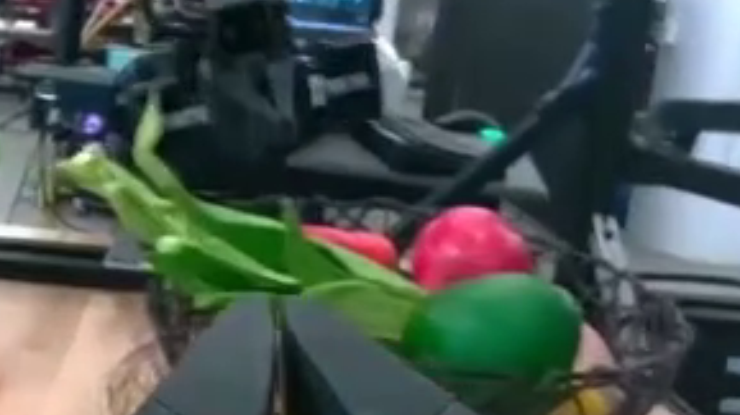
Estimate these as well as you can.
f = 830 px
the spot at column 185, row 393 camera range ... 75 mm.
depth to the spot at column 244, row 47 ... 665 mm.
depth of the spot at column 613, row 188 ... 818 mm.
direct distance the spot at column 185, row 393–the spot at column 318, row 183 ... 1082 mm.
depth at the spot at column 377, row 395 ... 77 mm.
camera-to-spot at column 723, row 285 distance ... 929 mm.
